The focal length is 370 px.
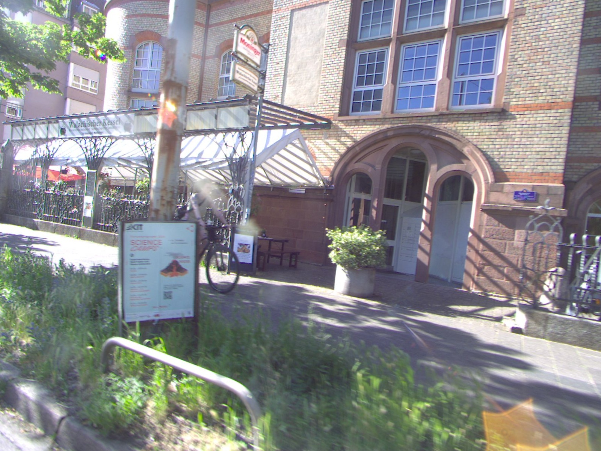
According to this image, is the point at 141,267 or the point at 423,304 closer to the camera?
the point at 141,267

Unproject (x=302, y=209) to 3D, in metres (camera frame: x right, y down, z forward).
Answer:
(0.05, -0.48, 11.83)

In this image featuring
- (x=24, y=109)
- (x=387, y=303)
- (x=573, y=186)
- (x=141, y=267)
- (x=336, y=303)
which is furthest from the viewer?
(x=24, y=109)

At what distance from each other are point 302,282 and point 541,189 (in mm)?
5935

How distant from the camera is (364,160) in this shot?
11155mm

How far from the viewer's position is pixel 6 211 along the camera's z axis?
13885mm

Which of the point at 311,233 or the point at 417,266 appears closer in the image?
the point at 417,266

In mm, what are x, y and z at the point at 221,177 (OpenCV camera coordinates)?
(-2867, -1663, 13333)

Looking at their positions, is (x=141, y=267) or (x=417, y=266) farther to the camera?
(x=417, y=266)

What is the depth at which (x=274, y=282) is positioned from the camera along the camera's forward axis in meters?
7.26

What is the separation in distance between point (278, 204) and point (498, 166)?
21.0 ft

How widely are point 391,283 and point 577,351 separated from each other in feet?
15.3

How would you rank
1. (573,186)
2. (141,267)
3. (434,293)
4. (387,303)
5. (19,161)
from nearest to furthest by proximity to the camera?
(141,267), (387,303), (434,293), (573,186), (19,161)

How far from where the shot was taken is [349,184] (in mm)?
11863

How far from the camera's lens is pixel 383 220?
1267 cm

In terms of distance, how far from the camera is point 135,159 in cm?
1027

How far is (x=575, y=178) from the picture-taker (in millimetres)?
10119

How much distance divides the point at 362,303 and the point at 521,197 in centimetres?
526

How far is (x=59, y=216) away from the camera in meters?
12.1

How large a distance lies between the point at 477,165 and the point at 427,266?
277cm

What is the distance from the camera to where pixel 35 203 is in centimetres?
1285

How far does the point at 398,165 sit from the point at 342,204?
3870 mm

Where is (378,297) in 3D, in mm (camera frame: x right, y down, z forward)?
(1474, 1318, 7027)
